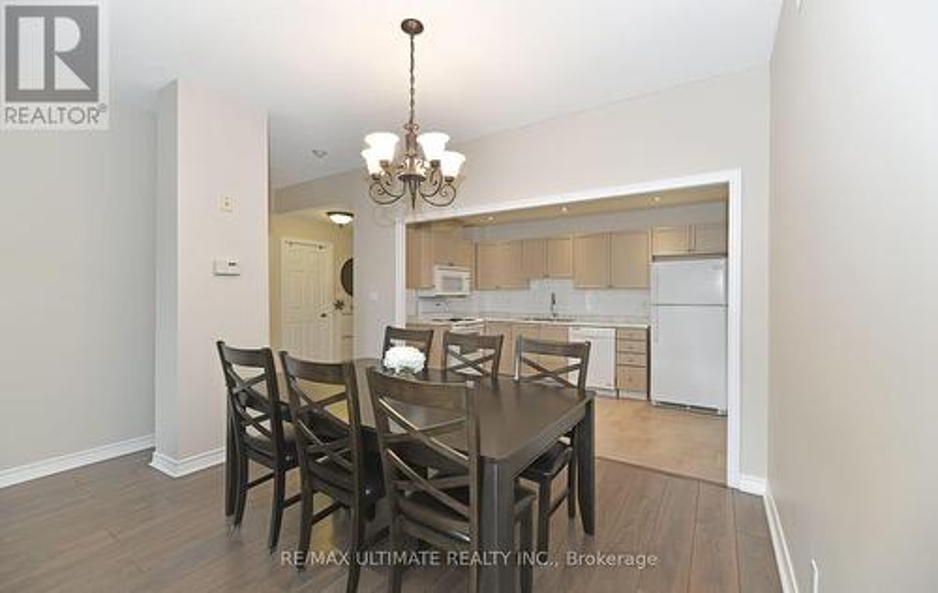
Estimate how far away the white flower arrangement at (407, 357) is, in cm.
221.7
